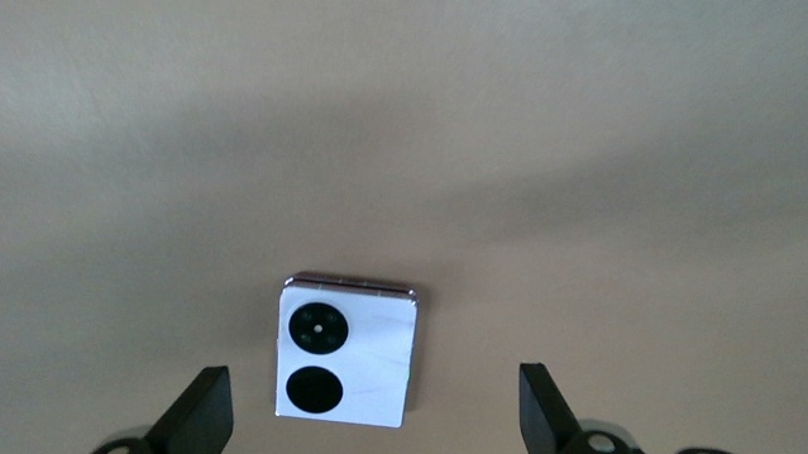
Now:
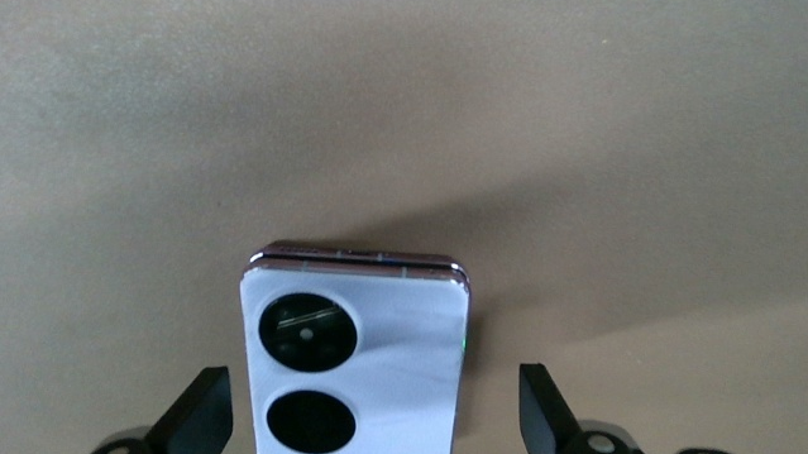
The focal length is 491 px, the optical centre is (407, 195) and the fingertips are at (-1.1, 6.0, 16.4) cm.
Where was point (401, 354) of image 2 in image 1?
[375, 345]
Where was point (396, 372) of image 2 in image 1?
[371, 356]
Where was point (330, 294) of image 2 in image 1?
[334, 304]
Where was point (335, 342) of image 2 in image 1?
[335, 334]
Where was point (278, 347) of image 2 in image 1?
[300, 336]
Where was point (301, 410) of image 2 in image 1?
[309, 380]
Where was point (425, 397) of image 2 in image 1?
[388, 375]
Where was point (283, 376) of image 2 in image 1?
[300, 356]
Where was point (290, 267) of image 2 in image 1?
[311, 287]
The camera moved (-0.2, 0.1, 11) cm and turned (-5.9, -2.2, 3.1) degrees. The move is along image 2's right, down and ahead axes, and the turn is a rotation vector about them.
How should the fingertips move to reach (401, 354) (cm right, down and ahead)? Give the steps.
Match in image 1: (375, 345)
Lens distortion: small
With the camera's turn undone = (375, 345) rotated by (5.9, 2.2, -3.1) degrees = (401, 292)
Parallax in y = 292 - 354 = -62 px
Pixels from centre = 292 - 195 = 97 px
Depth = (focal length · move down - pixels from centre · move ahead) / parallax = (491 · 0.1 - 97 · 11) / (-62) = (49.1 - 1067) / (-62) = -1017.9 / (-62) = 16.4 cm
Right of the camera = (x - centre x) · depth / focal length = (401 - 407) · 16.4 / 491 = -0.2 cm
Down from the camera = (y - centre y) · depth / focal length = (354 - 195) · 16.4 / 491 = 5.3 cm
From the fingertips = (right, down, depth) - fingertips = (-0.2, 5.3, 16.4) - (-1.1, 6.0, 16.4) = (0.9, -0.7, 0.0) cm
Would the fingertips close on that exact spot? yes
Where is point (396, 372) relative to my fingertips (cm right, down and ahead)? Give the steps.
Match in image 1: (371, 356)
Lens distortion: small
With the camera's turn undone = (371, 356) rotated by (5.9, 2.2, -3.1) degrees = (398, 303)
Parallax in y = 303 - 372 = -69 px
Pixels from centre = 303 - 195 = 108 px
Depth = (focal length · move down - pixels from centre · move ahead) / parallax = (491 · 0.1 - 108 · 11) / (-69) = (49.1 - 1188) / (-69) = -1138.9 / (-69) = 16.5 cm
Right of the camera = (x - centre x) · depth / focal length = (396 - 407) · 16.5 / 491 = -0.4 cm
Down from the camera = (y - centre y) · depth / focal length = (372 - 195) · 16.5 / 491 = 5.9 cm
From the fingertips = (right, down, depth) - fingertips = (-0.4, 5.9, 16.5) - (-1.1, 6.0, 16.4) = (0.7, -0.1, 0.1) cm
Would the fingertips close on that exact spot? yes
